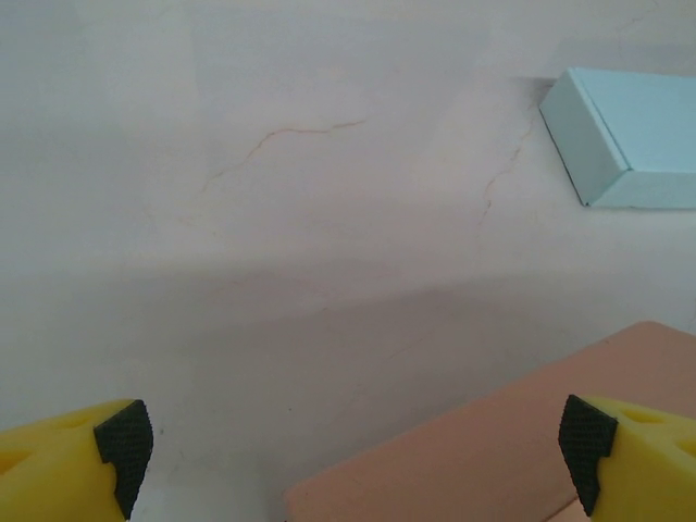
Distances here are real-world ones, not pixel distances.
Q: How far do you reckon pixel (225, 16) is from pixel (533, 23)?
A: Approximately 29.5 cm.
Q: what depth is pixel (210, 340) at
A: About 22.0 cm.
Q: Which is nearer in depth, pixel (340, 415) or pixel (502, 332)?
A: Going with pixel (340, 415).
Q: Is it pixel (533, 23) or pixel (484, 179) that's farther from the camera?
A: Looks like pixel (533, 23).
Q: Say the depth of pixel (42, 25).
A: Close to 29.1 cm.
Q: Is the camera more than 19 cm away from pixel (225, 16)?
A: yes
